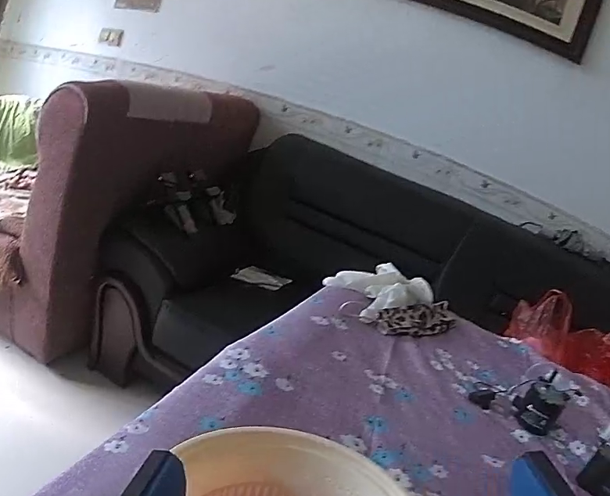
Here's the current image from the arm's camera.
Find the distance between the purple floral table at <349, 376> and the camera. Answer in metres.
0.57 metres
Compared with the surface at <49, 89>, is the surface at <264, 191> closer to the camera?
yes
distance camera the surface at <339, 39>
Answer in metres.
1.90 metres
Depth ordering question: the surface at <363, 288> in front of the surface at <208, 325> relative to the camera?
yes
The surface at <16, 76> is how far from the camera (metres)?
2.54 metres
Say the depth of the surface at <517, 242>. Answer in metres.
1.61 metres
